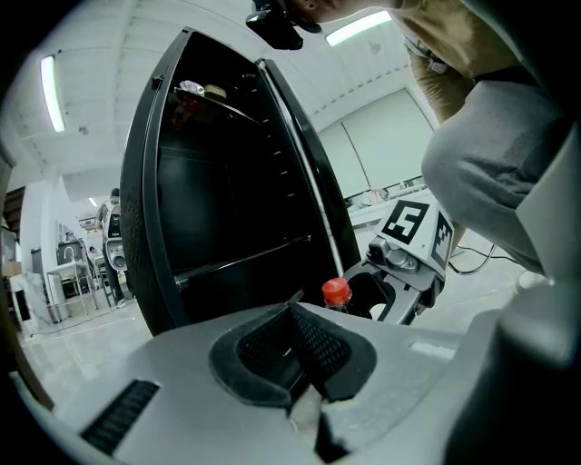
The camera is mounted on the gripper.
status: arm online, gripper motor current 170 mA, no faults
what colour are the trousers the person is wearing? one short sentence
the trousers are grey.
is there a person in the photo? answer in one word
yes
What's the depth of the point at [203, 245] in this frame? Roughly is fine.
0.39 meters
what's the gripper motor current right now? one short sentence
the gripper motor current is 170 mA.
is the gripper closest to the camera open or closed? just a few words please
it looks partly open
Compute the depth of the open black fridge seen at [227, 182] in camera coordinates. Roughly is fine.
0.48 meters
